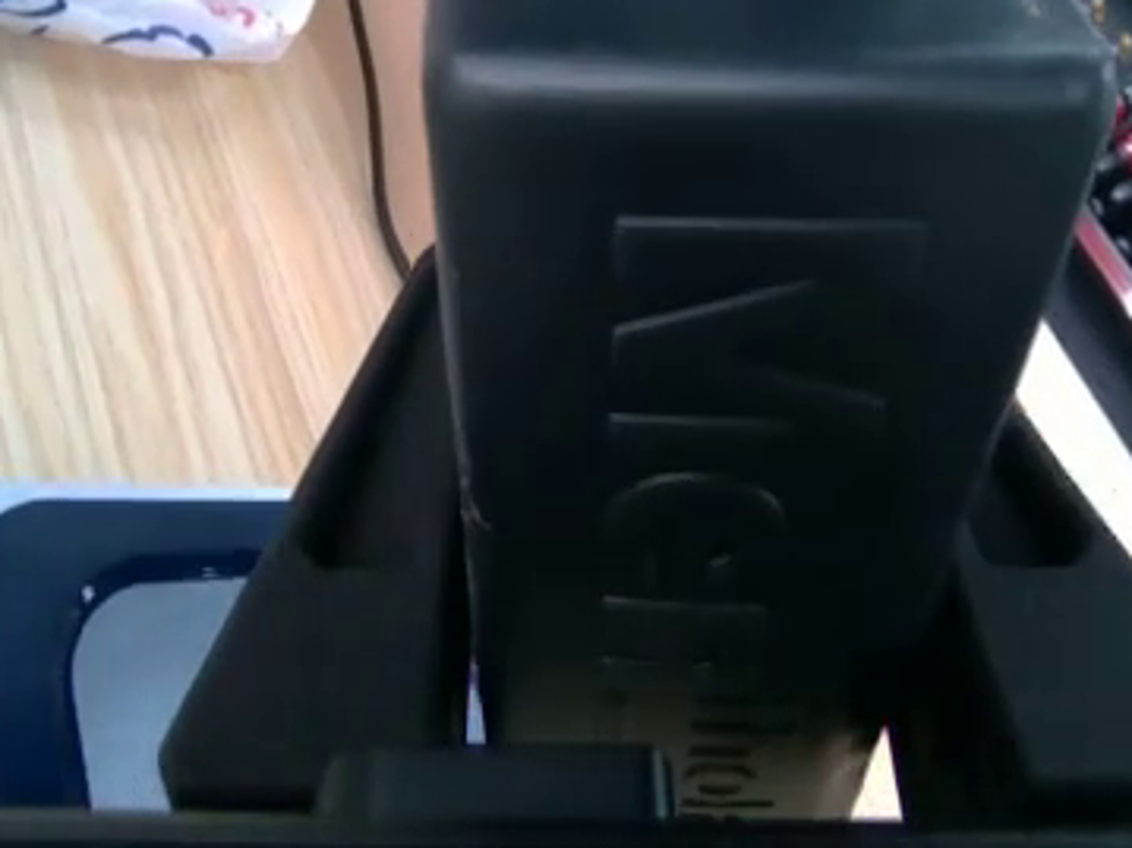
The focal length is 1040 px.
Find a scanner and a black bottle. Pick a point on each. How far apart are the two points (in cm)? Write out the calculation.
Scanner: pixel (688, 509), depth ≈ 7.0 cm
Black bottle: pixel (758, 77), depth ≈ 5.1 cm
Gap across the image ≈ 2.5 cm
Depth gap = 7.0 - 5.1 = 1.9 cm
Total distance = √(gap across the image² + depth gap²) = √(2.5² + 1.9²) = 3.1 cm
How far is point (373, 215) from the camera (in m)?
0.39
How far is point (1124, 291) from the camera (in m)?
1.82
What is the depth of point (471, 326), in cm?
6.1
